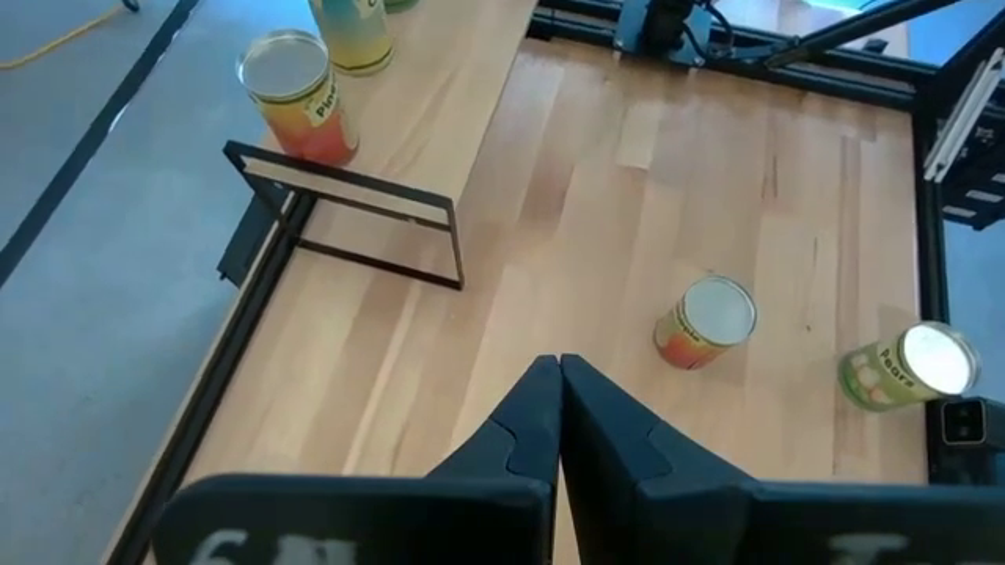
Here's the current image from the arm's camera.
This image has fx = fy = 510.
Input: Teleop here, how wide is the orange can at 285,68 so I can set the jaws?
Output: 6.0 cm.
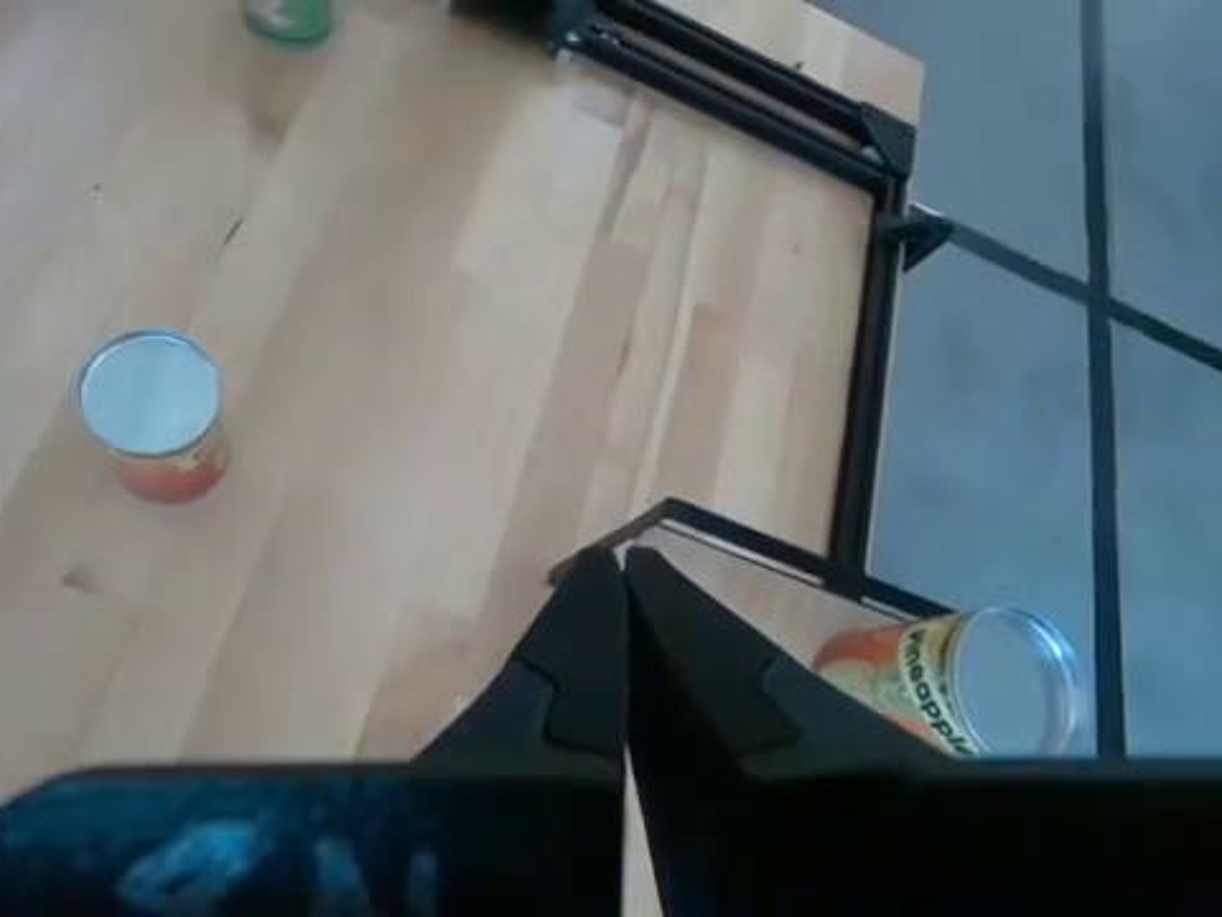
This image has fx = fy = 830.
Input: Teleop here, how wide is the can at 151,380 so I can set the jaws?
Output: 6.2 cm.
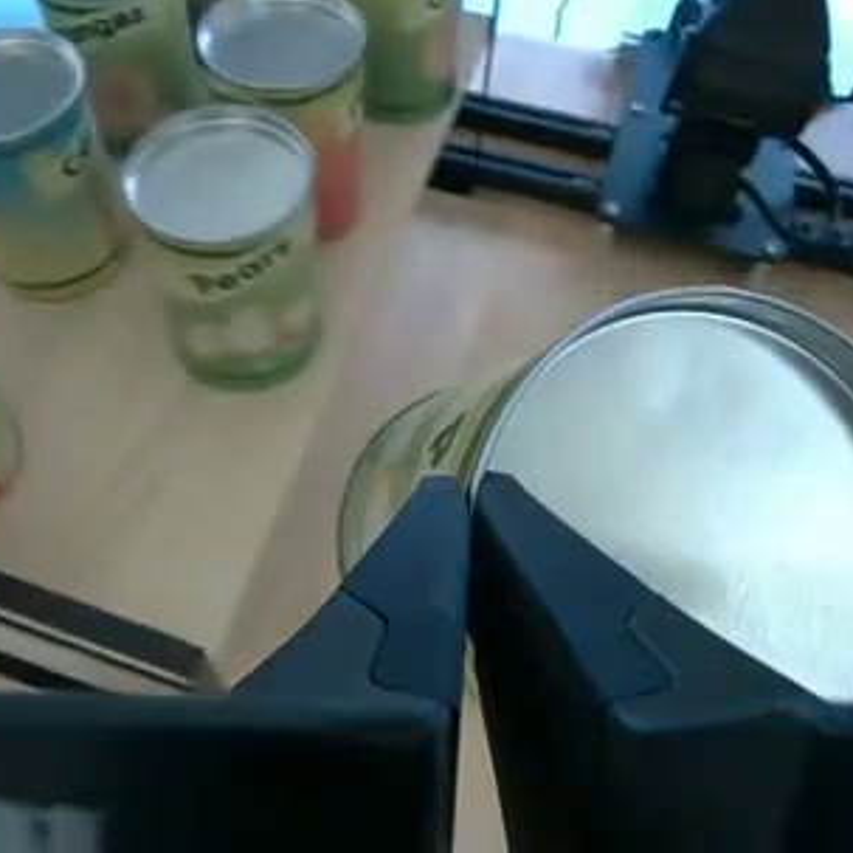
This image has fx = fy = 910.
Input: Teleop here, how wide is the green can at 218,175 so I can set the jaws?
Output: 6.0 cm.
